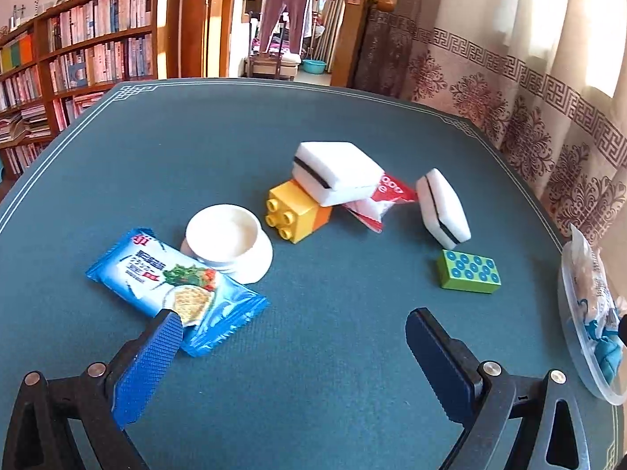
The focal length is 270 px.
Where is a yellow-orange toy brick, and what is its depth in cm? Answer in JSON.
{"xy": [294, 213], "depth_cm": 18.6}
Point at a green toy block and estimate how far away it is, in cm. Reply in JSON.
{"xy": [469, 273], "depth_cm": 18.8}
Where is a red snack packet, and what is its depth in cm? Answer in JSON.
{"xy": [391, 193], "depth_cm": 22.5}
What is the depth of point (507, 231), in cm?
25.8
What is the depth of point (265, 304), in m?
0.16
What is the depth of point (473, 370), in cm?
6.2
